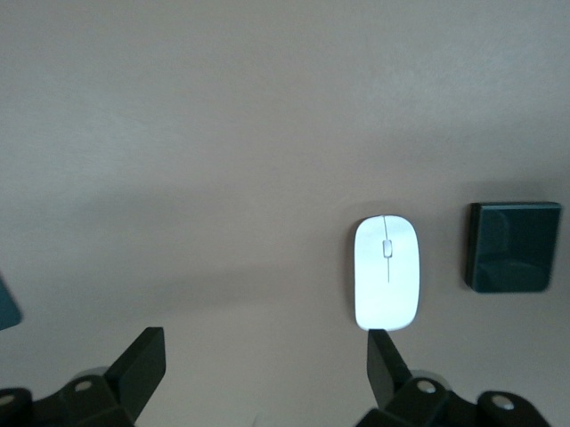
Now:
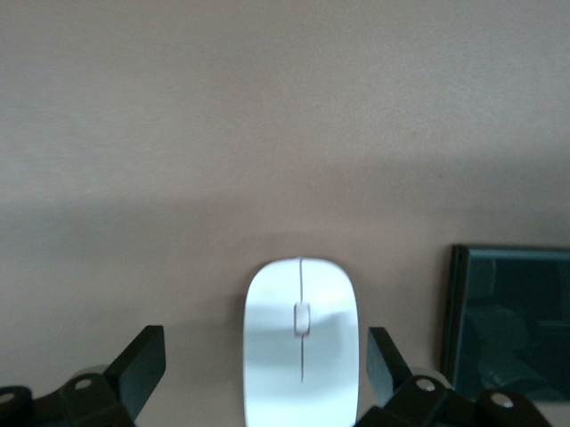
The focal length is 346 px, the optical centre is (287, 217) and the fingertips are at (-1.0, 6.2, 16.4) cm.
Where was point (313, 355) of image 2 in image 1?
[395, 269]
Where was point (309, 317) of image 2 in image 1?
[391, 247]
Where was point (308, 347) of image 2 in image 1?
[391, 263]
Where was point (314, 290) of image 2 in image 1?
[394, 232]
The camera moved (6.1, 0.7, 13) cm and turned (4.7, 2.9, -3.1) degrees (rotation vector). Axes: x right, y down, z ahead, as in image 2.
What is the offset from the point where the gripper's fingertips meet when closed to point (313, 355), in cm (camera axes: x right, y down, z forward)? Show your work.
Same point in image 1: (395, 269)
Lens distortion: small
Without the rotation = (395, 269) rotated by (-4.7, -2.9, 3.1) degrees = (374, 303)
Parallax in x = 374 - 313 = 61 px
Pixels from centre = 374 - 287 = 87 px
Depth = (focal length · move right - pixels from centre · move ahead) / parallax = (346 · 6.1 - 87 · 13) / 61 = (2110.6 - 1131) / 61 = 979.6 / 61 = 16.1 cm
Right of the camera = (x - centre x) · depth / focal length = (313 - 287) · 16.1 / 346 = 1.2 cm
Down from the camera = (y - centre y) · depth / focal length = (355 - 217) · 16.1 / 346 = 6.4 cm
From the fingertips = (right, down, depth) - fingertips = (1.2, 6.4, 16.1) - (-1.0, 6.2, 16.4) = (2.2, 0.2, -0.3) cm
Between the fingers? maybe
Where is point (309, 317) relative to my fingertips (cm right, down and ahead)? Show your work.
Same point in image 1: (391, 247)
Lens distortion: small
Without the rotation = (391, 247) rotated by (-4.7, -2.9, 3.1) degrees = (371, 280)
Parallax in x = 371 - 309 = 62 px
Pixels from centre = 371 - 287 = 84 px
Depth = (focal length · move right - pixels from centre · move ahead) / parallax = (346 · 6.1 - 84 · 13) / 62 = (2110.6 - 1092) / 62 = 1018.6 / 62 = 16.4 cm
Right of the camera = (x - centre x) · depth / focal length = (309 - 287) · 16.4 / 346 = 1.0 cm
Down from the camera = (y - centre y) · depth / focal length = (317 - 217) · 16.4 / 346 = 4.7 cm
From the fingertips = (right, down, depth) - fingertips = (1.0, 4.7, 16.4) - (-1.0, 6.2, 16.4) = (2.0, -1.5, 0.0) cm
Between the fingers? maybe
